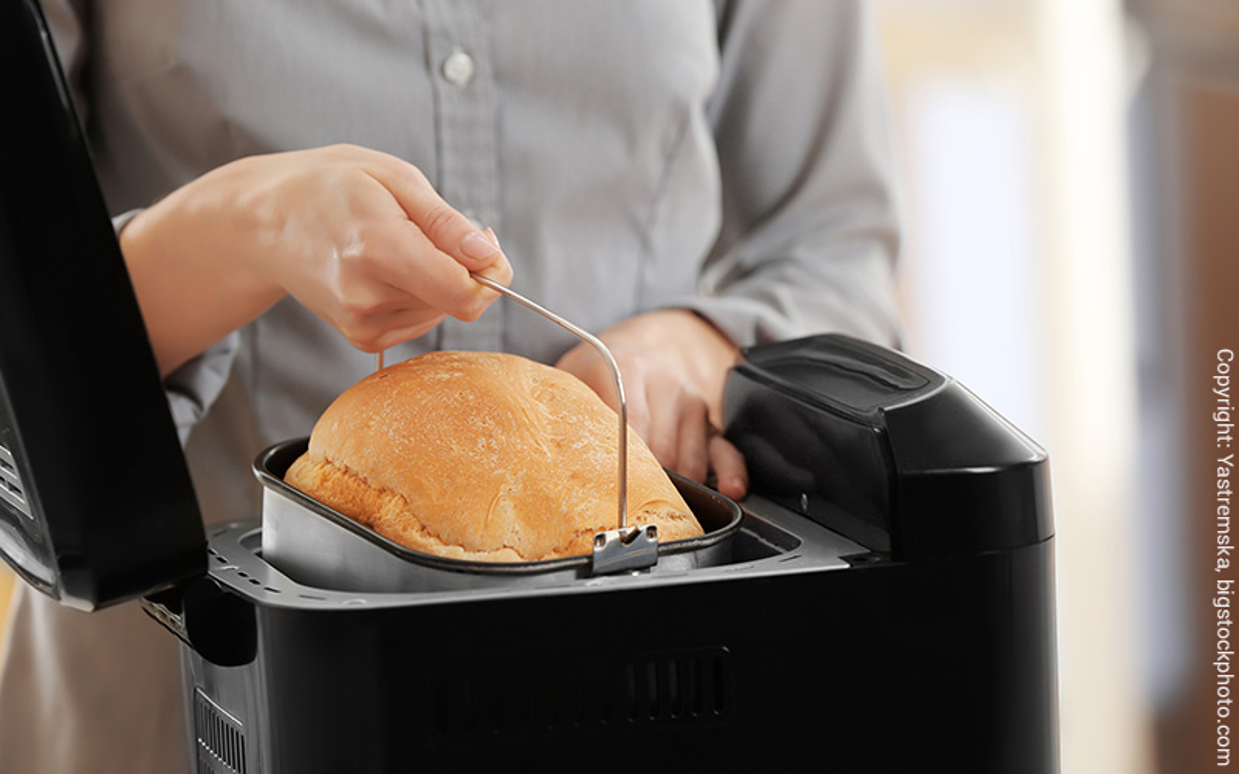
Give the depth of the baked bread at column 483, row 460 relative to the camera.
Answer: 752 mm
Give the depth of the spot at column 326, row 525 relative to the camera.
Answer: 746 mm
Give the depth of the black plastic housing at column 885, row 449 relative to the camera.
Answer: 746 mm
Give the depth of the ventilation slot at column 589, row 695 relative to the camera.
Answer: 692 mm
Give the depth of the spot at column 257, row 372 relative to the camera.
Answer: 1106 mm
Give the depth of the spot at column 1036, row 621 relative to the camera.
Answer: 736 mm
